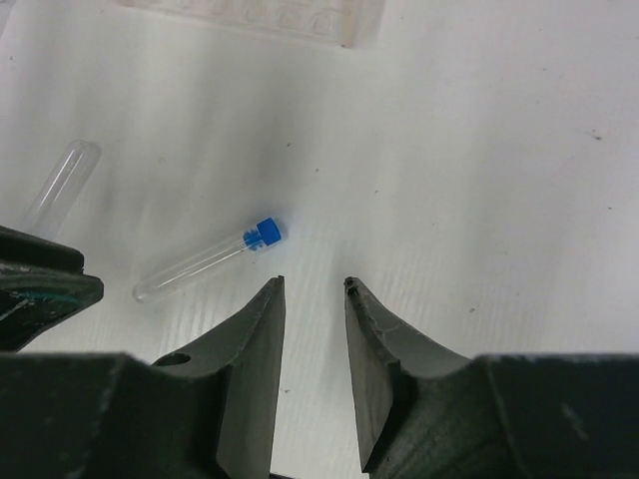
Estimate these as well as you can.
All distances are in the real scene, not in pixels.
how far the spot at (385,380) from the spot at (261,43)
=> 20.1 cm
how far the spot at (437,243) from the spot at (137,319)
=> 16.6 cm
how far the spot at (208,81) from the spot at (575,232)
=> 20.9 cm
camera to the spot at (385,380) longer than camera to the spot at (208,81)? Answer yes or no.
=> no
Does the spot at (575,232) lie beyond 37 cm of the camera? Answer yes or no.
=> no
